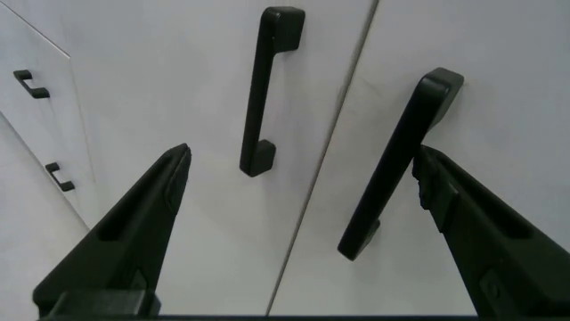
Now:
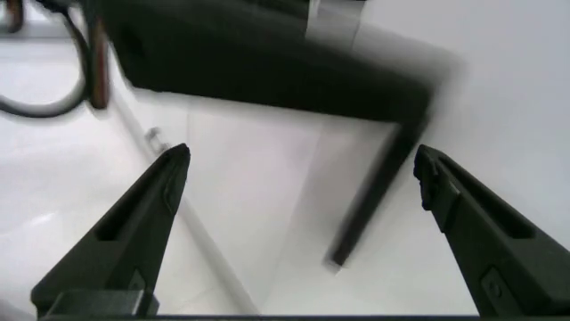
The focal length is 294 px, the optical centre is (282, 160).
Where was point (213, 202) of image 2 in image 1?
hidden
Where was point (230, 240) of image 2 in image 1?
hidden
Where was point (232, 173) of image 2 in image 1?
hidden
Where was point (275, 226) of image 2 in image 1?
[189, 270]
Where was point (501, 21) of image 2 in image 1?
out of view
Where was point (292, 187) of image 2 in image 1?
[197, 222]
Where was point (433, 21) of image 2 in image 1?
out of view
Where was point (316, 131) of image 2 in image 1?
[210, 146]
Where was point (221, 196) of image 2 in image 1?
hidden
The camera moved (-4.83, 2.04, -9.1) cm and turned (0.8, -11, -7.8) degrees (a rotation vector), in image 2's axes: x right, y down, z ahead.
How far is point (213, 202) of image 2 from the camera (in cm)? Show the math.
Match in image 1: hidden, so can't triangulate
Estimated depth ≈ 65.1 cm
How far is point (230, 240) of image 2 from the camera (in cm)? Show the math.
Match in image 1: hidden, so can't triangulate
Estimated depth ≈ 62.0 cm
